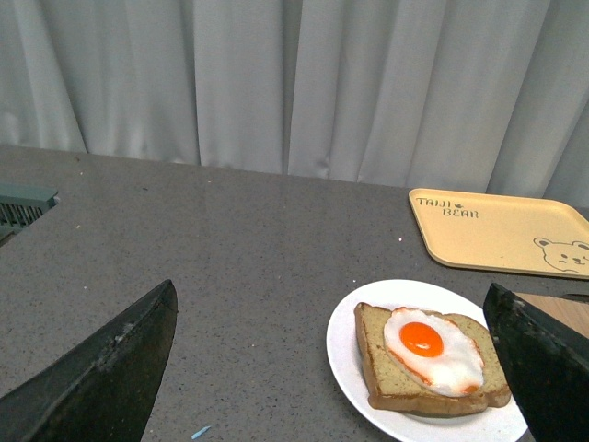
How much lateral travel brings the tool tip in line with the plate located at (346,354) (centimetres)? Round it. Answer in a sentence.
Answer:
The TCP must translate sideways to align with the plate located at (346,354), by 4 centimetres right.
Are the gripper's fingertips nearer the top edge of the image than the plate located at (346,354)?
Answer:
Yes.
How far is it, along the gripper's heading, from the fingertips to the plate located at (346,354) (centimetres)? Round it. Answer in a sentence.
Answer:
Along the gripper's pointing direction, the plate located at (346,354) lies ahead of the fingertips by 18 centimetres.
